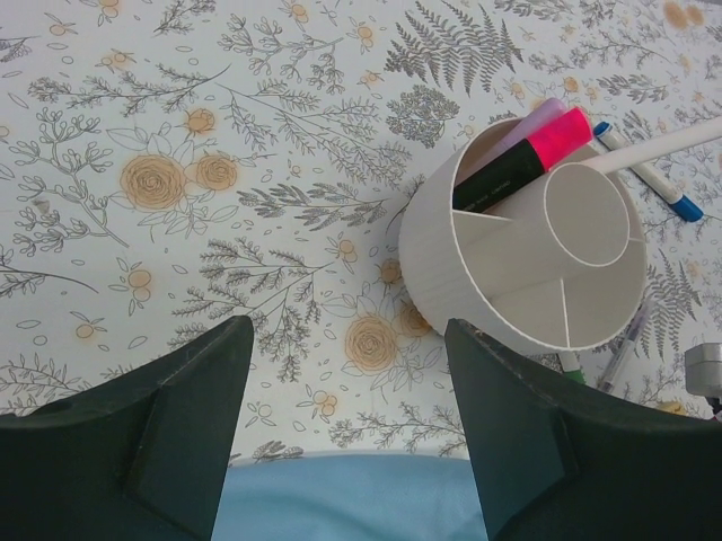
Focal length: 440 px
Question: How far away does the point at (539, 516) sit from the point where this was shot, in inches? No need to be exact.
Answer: roughly 3 inches

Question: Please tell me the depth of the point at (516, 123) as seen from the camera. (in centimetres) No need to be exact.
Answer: roughly 28 centimetres

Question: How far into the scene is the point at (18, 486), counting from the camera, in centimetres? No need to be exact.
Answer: roughly 5 centimetres

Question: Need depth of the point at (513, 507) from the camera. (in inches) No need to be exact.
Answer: roughly 4 inches

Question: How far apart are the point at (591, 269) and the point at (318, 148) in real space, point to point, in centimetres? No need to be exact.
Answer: roughly 20 centimetres

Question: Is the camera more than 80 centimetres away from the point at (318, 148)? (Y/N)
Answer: N

